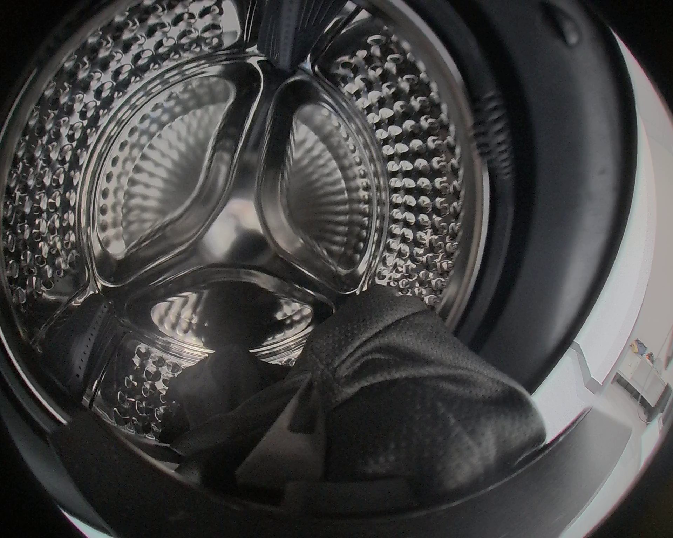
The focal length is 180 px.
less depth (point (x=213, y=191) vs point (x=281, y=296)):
point (x=213, y=191)
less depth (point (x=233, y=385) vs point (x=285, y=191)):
point (x=233, y=385)
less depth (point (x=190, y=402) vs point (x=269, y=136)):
point (x=190, y=402)
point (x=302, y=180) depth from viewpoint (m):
0.236
